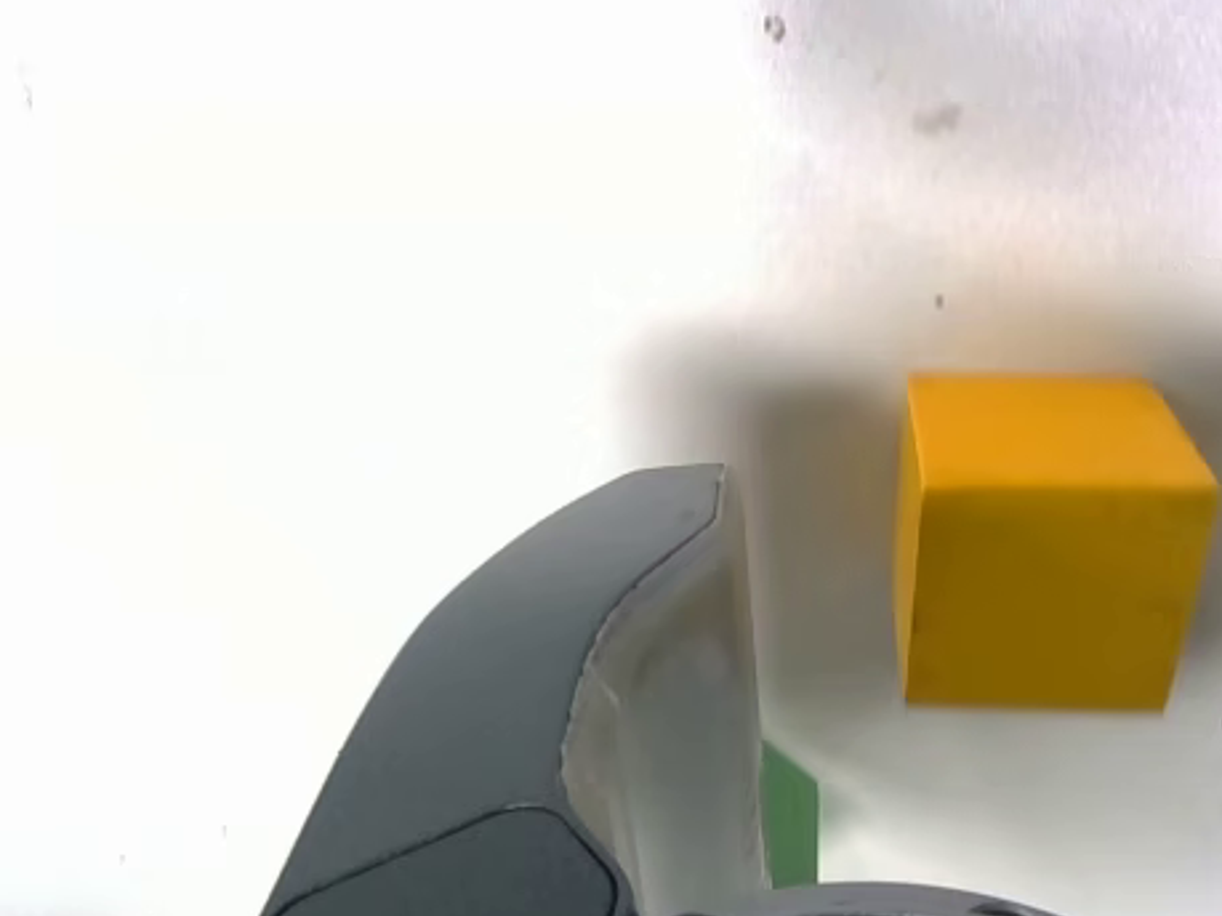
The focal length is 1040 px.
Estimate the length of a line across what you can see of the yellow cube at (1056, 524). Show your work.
Actual size ≈ 5.5 cm
Endpoints: (1050, 710), (1061, 378)
Size in the image = √((1061 - 1050)² + (710 - 378)²) = 332 px
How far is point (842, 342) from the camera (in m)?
0.17
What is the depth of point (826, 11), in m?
0.15
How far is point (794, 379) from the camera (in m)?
0.18
